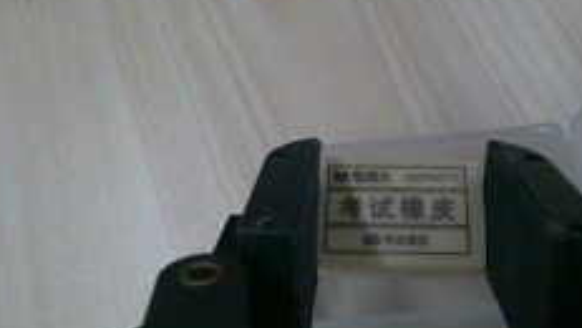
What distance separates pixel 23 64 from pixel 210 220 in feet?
0.272

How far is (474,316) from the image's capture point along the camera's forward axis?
0.444ft

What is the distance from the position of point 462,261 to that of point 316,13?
0.111m

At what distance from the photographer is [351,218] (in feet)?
0.301

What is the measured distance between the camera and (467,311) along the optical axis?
13.6 centimetres

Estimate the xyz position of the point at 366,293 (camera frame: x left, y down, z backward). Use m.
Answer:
(-0.020, 0.033, -0.142)

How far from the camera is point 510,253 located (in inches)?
3.06

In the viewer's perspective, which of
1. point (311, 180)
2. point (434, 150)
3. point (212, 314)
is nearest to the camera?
point (212, 314)

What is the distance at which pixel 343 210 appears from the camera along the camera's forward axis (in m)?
0.092

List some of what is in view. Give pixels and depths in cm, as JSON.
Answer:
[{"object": "cream eraser", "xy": [399, 215], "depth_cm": 8.8}]

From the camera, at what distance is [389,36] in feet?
0.551

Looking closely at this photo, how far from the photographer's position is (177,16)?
0.181 meters

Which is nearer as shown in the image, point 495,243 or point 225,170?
point 495,243

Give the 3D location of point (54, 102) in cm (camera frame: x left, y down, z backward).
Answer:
(7.2, -1.9, -17.5)

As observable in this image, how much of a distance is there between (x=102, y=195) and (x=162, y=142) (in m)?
0.022

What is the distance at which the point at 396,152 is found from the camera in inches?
6.06

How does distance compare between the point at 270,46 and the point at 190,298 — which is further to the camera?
the point at 270,46
